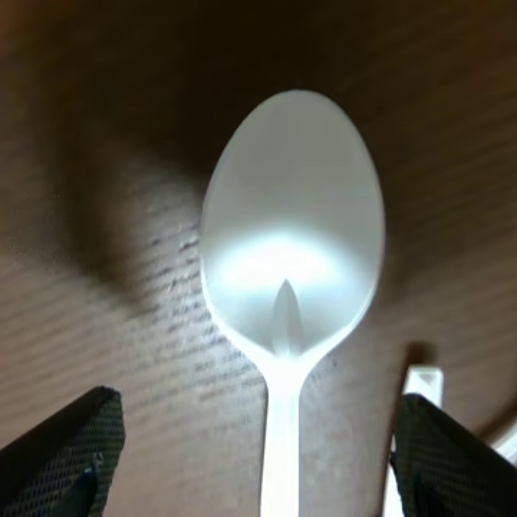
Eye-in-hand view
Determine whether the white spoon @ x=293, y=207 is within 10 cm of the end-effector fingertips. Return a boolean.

true

